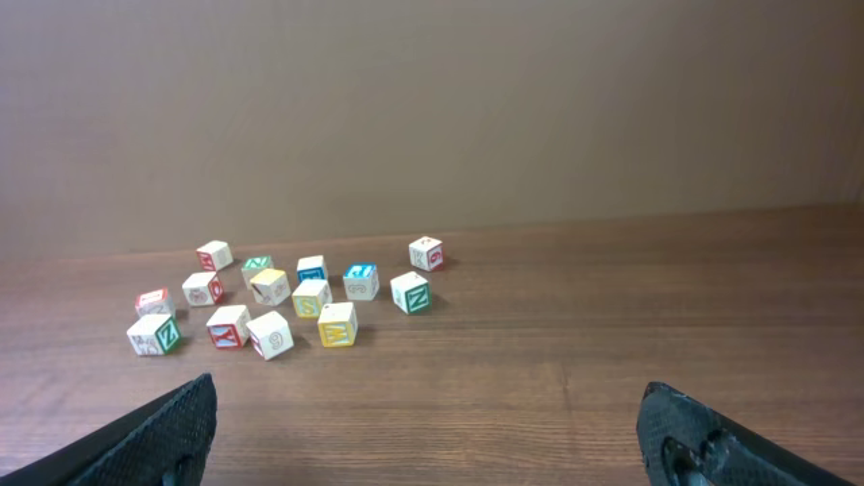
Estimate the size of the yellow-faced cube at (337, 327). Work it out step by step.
Physical size: about 4.0 cm
Edge pixels: (337, 304), (337, 346)
Size in the image = 346 - 304 = 42 px
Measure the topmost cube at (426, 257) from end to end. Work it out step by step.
Physical size: about 4.2 cm
Edge pixels: (426, 236), (426, 270)
Size in the image = 270 - 236 = 34 px
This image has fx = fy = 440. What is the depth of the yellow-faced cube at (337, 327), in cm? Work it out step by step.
Depth = focal length * physical size / size in the image = 440 * 4.0 / 42 = 41.9 cm
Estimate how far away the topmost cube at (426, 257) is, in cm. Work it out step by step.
Depth = focal length * physical size / size in the image = 440 * 4.2 / 34 = 54.4 cm
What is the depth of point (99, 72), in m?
0.576
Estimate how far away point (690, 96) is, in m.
0.541
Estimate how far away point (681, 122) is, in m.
0.555
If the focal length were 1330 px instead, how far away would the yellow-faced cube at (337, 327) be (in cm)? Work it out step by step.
Depth = focal length * physical size / size in the image = 1330 * 4.0 / 42 = 126.7 cm
